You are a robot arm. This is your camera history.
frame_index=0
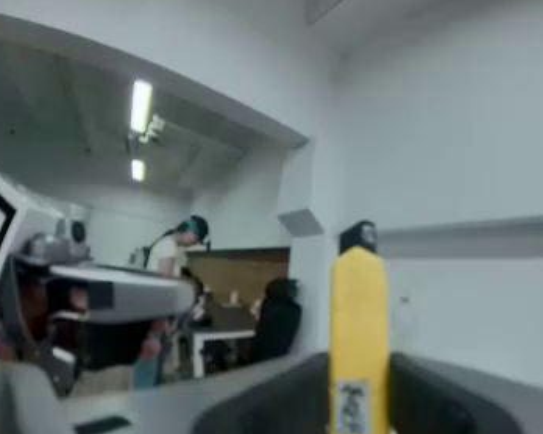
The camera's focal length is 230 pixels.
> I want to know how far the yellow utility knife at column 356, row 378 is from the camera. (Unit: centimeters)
9.2 cm
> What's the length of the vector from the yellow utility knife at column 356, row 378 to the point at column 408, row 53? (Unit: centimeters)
172.2 cm
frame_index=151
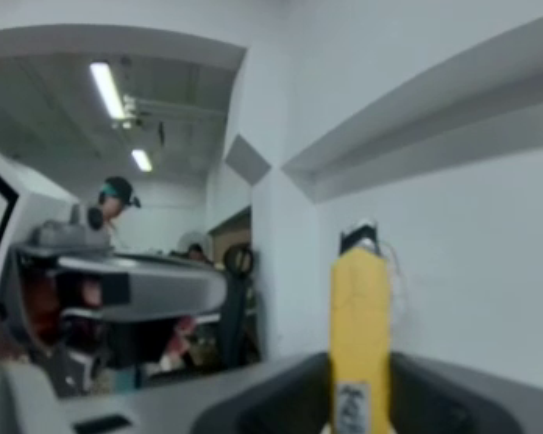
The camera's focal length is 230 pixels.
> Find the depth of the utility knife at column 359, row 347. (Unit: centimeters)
9.4 cm
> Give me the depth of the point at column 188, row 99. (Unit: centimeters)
333.8 cm
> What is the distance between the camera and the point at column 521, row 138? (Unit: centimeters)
25.0 cm
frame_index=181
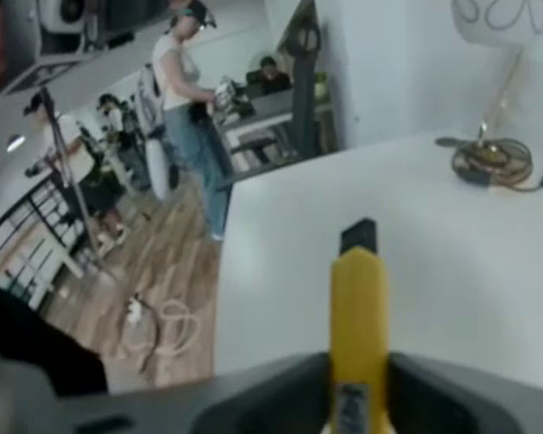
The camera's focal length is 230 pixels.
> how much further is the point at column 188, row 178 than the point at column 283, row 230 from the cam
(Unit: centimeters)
357.2 cm
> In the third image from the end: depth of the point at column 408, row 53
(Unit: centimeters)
116.1 cm
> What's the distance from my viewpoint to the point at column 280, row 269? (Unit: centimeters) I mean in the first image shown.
220.6 cm
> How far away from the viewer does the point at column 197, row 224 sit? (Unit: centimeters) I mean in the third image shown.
259.1 cm
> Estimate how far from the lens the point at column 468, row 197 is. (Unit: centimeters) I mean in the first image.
68.4 cm
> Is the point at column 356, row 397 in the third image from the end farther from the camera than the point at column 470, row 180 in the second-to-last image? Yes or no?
no
